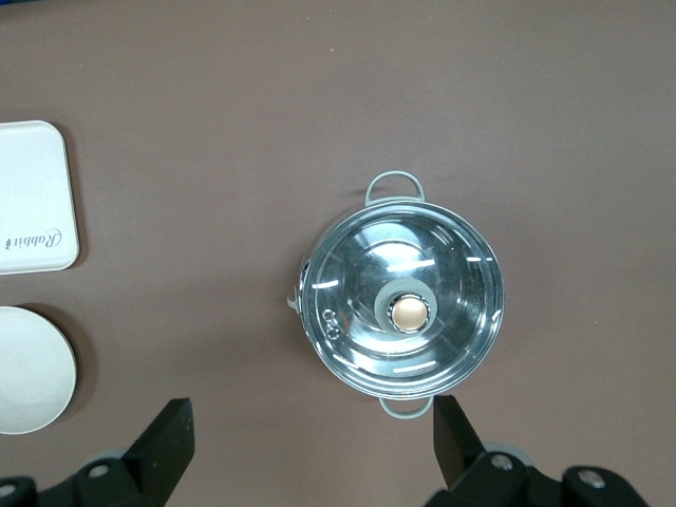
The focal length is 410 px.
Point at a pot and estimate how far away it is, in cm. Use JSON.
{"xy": [397, 300], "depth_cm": 44.4}
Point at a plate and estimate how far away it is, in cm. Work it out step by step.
Location: (38, 372)
Edges: (38, 315), (38, 429)
Size in the image = 429 - 315 = 114 px
Real size: about 17.6 cm
Distance from the camera = focal length * real size / size in the image = 410 * 17.6 / 114 = 63.3 cm
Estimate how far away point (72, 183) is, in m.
0.61
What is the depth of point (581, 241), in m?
0.61
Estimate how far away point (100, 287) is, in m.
0.62
